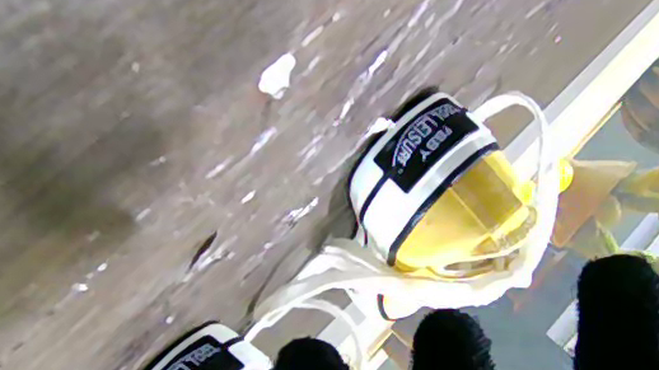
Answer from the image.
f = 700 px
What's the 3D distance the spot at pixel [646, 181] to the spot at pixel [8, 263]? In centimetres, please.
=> 59.6 centimetres
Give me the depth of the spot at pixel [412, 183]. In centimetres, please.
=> 26.4 centimetres
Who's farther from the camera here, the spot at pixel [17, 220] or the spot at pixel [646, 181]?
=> the spot at pixel [646, 181]
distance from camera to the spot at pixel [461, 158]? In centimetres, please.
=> 26.2 centimetres
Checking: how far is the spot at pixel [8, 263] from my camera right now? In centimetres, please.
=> 14.4 centimetres
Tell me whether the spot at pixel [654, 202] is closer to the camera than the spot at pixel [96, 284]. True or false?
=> false
